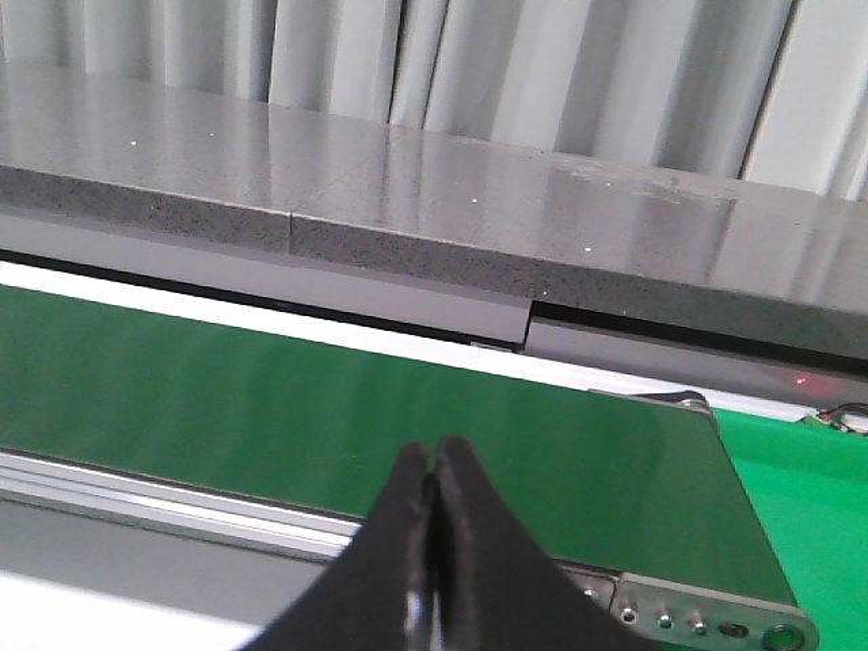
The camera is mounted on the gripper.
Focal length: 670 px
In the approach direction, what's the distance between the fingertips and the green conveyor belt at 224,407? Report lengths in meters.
Something like 0.208 m.
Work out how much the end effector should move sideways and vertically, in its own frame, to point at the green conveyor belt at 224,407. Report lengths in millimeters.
Go 111 mm to the left and 98 mm down.
